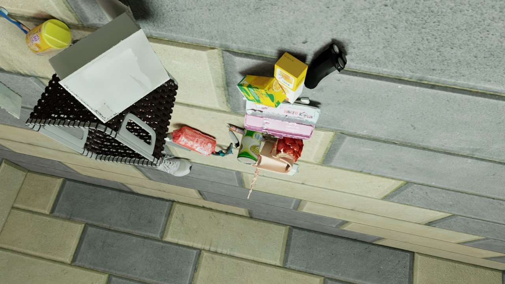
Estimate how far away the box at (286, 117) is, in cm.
101.6
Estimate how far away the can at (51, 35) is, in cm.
87.6
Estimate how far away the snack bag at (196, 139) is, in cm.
135.2
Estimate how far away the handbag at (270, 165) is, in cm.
125.0
